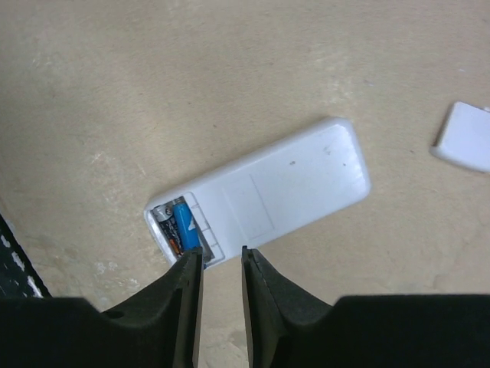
Operator: Test item: indicate whether the slim blue cylindrical battery near column 181, row 211 is located left or right of the gripper.
Robot: The answer is left.
Operator: fingertips to the slim blue cylindrical battery near column 181, row 211, forward component along the gripper's axis only?
Robot: Around 42 mm to go.
